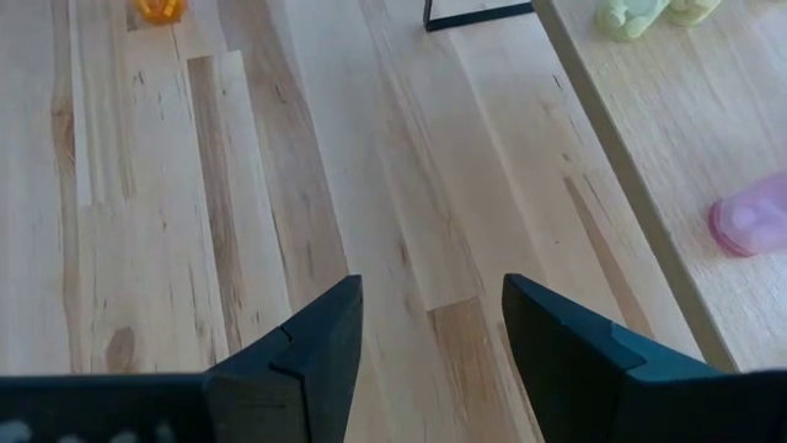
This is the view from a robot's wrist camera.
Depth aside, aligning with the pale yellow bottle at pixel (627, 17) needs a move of 89 mm to the right and 79 mm up.
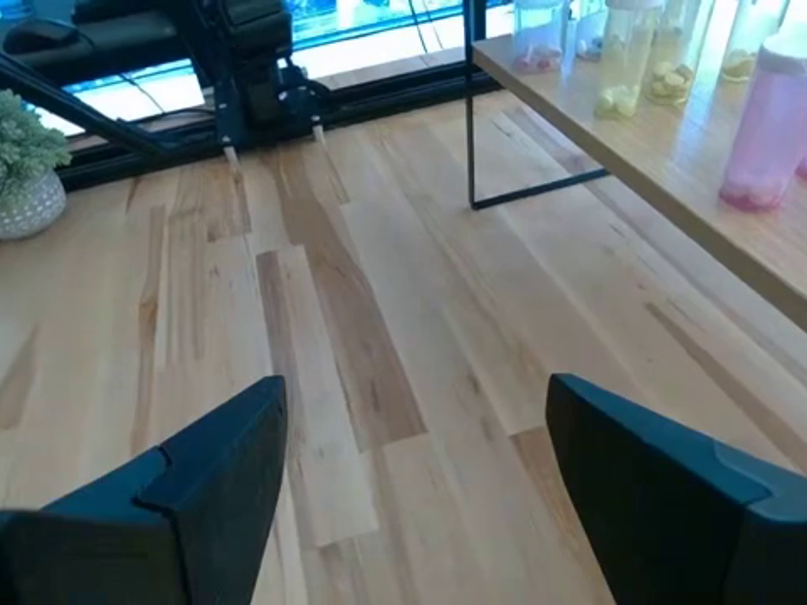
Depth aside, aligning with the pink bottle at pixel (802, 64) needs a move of 134 mm to the right and 68 mm up.
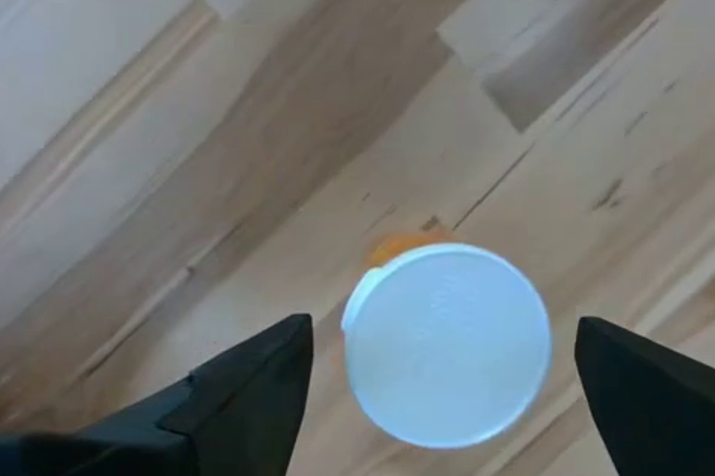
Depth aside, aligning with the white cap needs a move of 2 mm to the left and 4 mm up.
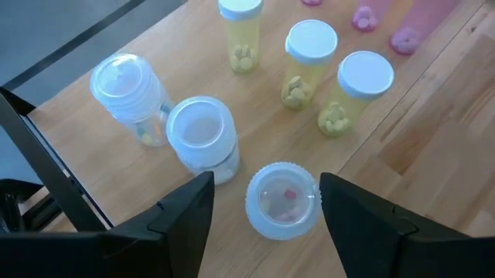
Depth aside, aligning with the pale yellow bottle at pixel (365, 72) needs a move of 49 mm to the right and 45 mm up.
